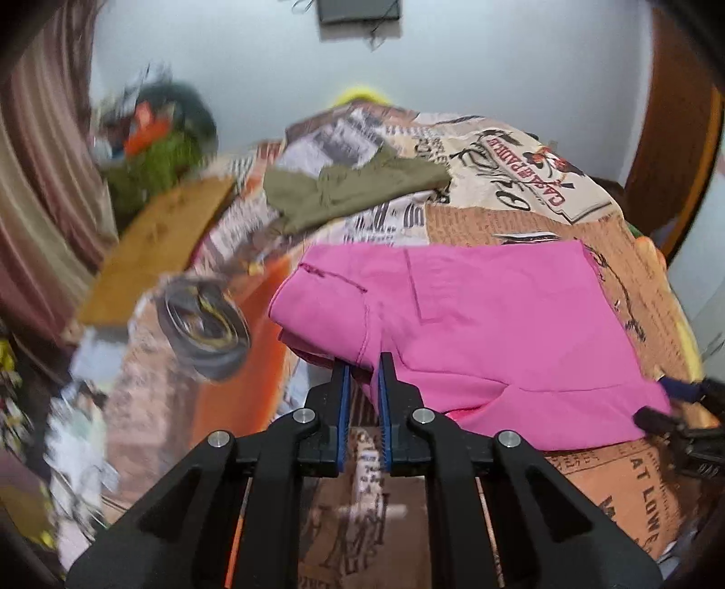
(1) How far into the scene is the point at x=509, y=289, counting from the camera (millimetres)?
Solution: The depth is 235 millimetres.
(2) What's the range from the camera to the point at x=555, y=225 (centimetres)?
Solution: Around 38.0 centimetres.
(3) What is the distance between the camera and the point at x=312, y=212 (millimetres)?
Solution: 436 millimetres.
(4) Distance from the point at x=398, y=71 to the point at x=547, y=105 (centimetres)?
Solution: About 97.7 centimetres apart.
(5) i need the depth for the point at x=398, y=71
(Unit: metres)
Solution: 1.130 metres.
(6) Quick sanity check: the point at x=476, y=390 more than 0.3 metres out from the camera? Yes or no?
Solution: No
